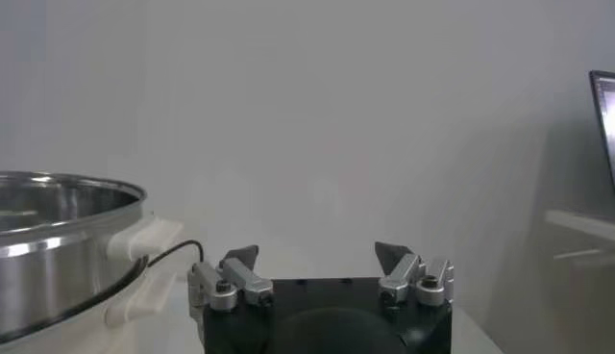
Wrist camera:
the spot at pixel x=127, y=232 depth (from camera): 28.8 centimeters
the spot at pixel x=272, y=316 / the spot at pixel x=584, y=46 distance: 79.0 centimeters
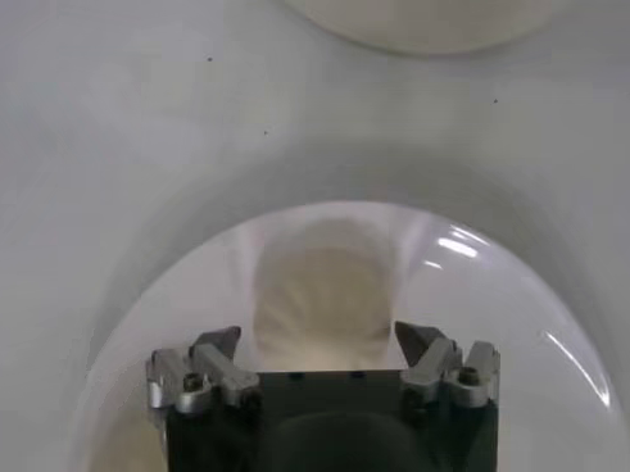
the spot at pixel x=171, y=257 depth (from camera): 26.2 centimeters
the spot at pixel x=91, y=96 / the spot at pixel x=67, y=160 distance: 4.4 centimeters
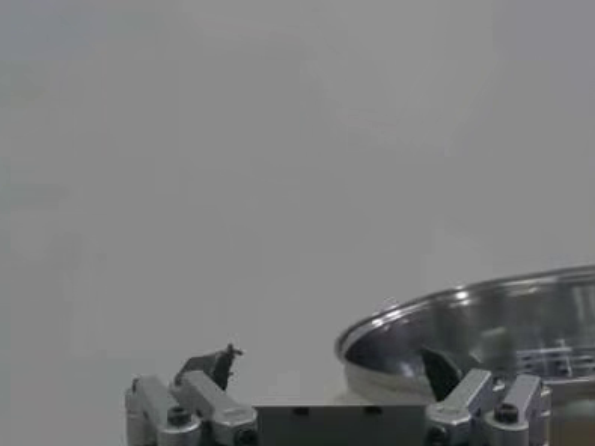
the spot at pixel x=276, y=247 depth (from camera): 63.8 centimeters
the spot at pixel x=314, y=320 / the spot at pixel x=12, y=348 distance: 36.2 centimeters
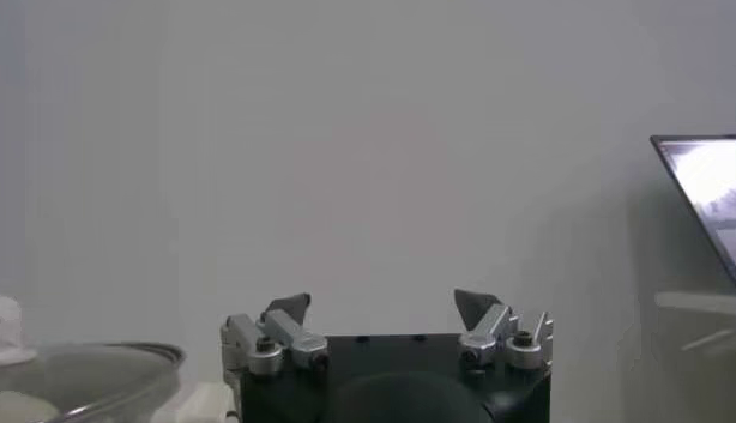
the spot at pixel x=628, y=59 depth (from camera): 72.5 centimeters
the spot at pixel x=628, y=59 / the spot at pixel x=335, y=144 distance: 57.1 centimeters
